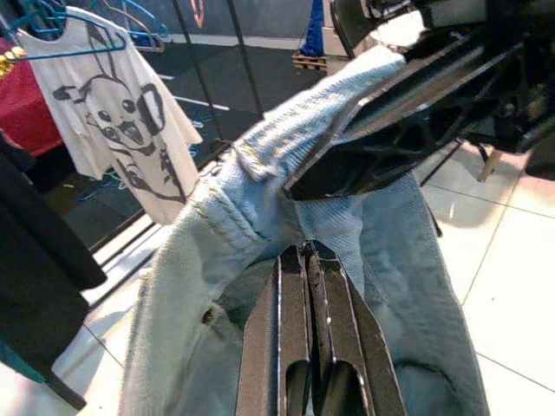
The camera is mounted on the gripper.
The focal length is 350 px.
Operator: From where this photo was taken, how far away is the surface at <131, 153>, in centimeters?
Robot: 83.0 cm
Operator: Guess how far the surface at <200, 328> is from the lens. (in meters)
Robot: 0.134 m
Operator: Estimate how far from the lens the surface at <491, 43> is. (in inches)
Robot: 4.4 in
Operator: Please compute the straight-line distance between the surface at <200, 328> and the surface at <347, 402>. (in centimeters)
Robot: 8.3 cm
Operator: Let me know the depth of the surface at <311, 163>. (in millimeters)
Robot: 106 mm
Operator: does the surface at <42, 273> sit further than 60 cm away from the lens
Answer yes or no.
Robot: yes
